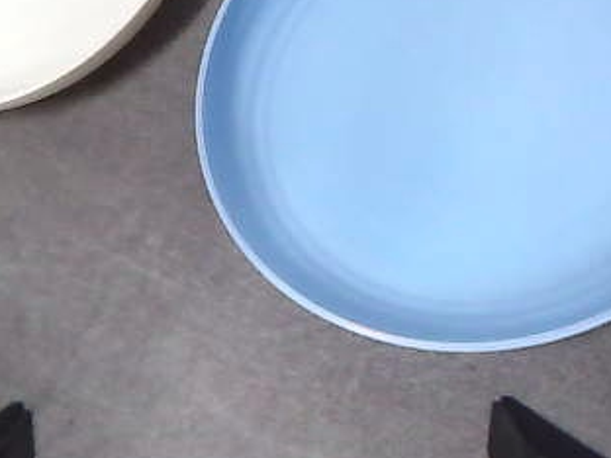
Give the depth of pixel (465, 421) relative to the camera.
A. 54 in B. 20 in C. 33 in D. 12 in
D
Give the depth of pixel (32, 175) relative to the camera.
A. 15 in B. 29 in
A
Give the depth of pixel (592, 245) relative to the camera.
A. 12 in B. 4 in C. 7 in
A
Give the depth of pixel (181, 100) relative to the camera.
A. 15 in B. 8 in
A
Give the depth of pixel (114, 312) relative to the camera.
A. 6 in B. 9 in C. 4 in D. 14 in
D
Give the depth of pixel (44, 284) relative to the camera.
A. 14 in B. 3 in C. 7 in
A
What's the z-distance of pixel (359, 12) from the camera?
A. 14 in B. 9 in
A
